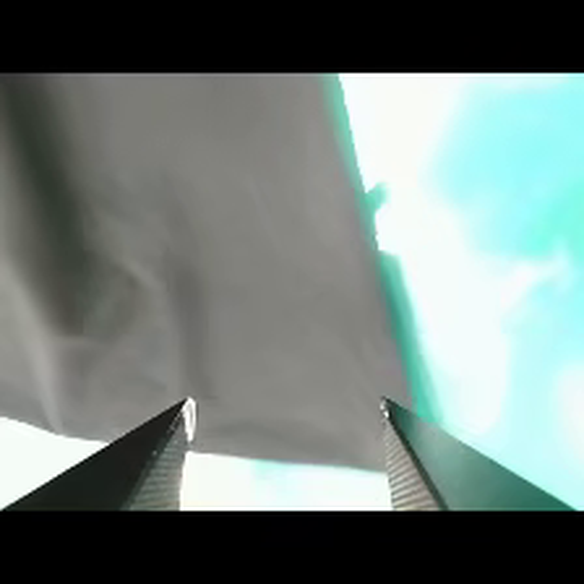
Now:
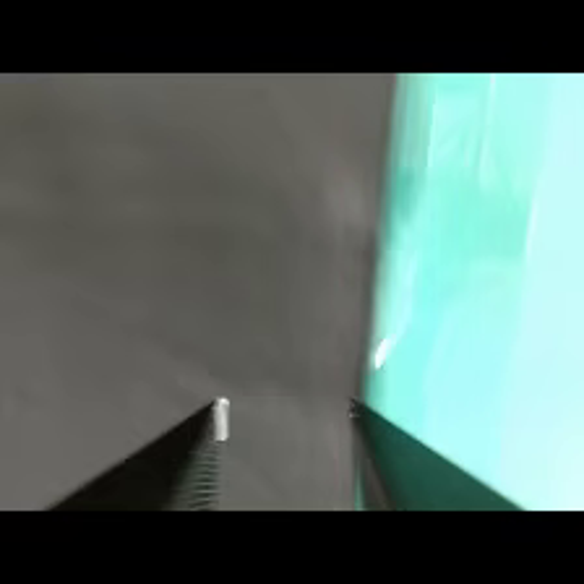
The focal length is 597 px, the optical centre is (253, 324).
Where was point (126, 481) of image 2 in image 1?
on the gripper
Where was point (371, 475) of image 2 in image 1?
on the gripper
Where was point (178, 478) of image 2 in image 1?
on the gripper
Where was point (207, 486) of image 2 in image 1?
on the gripper
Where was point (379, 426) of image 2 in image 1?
on the gripper
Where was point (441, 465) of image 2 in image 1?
on the gripper
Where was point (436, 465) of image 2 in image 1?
on the gripper
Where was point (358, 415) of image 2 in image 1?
on the gripper
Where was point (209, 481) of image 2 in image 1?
on the gripper
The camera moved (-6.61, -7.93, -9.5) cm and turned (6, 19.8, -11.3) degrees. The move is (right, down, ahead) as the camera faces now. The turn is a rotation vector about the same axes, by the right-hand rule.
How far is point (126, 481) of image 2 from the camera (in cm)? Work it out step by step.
In image 1: it moves with the camera, so can't triangulate
Estimated depth ~ 11.7 cm
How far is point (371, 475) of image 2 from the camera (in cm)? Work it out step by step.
In image 1: it moves with the camera, so can't triangulate
Estimated depth ~ 13.8 cm
